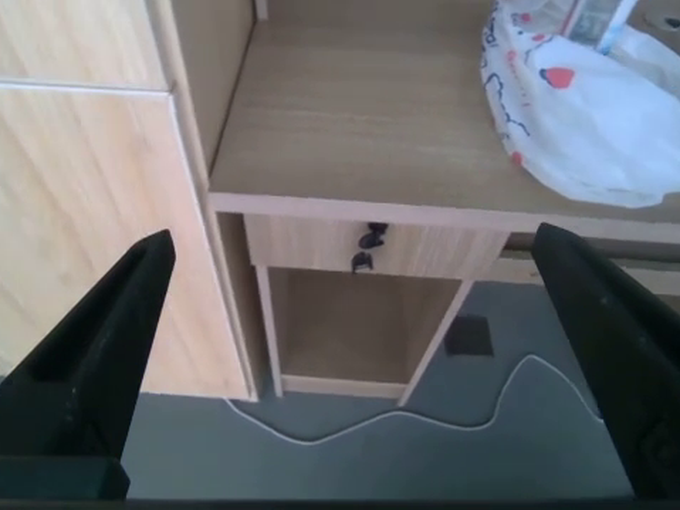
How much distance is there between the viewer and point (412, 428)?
1.048m

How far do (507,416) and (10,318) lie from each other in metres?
1.016

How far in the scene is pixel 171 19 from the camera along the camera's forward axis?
343 millimetres

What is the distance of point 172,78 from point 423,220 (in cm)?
26.9

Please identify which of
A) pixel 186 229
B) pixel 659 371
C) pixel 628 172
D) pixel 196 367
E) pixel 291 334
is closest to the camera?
pixel 659 371

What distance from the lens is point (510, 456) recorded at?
102.9cm

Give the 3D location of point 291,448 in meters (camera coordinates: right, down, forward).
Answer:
(-0.107, 0.422, 1.000)

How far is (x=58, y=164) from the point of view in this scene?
43.9cm

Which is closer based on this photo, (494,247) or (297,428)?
(494,247)

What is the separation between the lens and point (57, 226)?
1.696 feet

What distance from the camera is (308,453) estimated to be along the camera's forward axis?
995mm

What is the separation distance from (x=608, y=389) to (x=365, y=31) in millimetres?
641

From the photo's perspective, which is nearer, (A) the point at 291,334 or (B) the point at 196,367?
(B) the point at 196,367

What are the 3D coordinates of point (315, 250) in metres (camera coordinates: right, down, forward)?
(-0.030, -0.003, 0.551)

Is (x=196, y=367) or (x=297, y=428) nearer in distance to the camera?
(x=196, y=367)

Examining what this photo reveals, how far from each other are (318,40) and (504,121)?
10.80 inches

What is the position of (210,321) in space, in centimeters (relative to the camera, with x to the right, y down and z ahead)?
(-19.5, 10.2, 68.6)

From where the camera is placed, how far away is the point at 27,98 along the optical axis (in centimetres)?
38.0

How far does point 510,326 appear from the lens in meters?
1.211

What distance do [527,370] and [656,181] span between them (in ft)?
2.609

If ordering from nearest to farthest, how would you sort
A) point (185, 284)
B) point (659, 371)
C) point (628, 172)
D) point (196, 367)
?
point (659, 371) < point (628, 172) < point (185, 284) < point (196, 367)

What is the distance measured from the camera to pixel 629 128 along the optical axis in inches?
16.90

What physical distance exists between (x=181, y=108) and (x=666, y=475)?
40.5 centimetres
